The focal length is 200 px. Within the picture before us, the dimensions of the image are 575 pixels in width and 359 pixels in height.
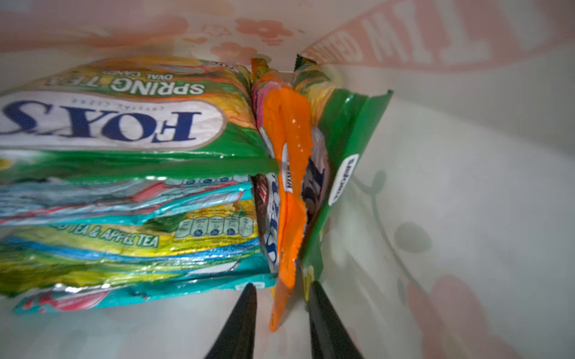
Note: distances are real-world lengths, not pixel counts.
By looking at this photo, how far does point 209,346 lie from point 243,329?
0.225 ft

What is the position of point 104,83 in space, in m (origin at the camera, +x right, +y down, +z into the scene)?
(-0.098, -0.049, 0.109)

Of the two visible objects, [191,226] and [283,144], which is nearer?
[283,144]

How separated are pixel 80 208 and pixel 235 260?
81 millimetres

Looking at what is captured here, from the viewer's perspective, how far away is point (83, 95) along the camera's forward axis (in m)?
0.10

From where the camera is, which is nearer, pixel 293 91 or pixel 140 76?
pixel 293 91

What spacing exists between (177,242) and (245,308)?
0.06 meters

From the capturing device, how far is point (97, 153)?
8.8cm

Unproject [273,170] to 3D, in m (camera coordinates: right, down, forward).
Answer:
(-0.005, -0.004, 0.095)

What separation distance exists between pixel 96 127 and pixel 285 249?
4.08 inches

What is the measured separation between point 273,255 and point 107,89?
0.12m

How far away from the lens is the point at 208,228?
11.8 centimetres

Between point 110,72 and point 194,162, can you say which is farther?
point 110,72

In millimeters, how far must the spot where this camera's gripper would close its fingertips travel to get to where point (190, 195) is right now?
65

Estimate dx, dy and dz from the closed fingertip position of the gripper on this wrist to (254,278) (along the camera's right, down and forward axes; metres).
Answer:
(-0.017, 0.007, 0.028)

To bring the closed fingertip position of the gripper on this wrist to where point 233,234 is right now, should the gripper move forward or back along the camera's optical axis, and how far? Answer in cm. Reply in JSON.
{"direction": "forward", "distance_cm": 2.5}

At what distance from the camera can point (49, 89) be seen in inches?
3.94

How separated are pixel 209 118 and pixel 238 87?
0.04 m

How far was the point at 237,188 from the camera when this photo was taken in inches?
4.48

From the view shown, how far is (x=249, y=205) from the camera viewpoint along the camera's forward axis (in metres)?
0.12

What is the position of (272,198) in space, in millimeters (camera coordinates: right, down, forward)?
(-6, 10, 108)

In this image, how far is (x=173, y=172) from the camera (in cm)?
8.8

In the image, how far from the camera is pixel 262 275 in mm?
124

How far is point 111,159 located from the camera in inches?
3.51
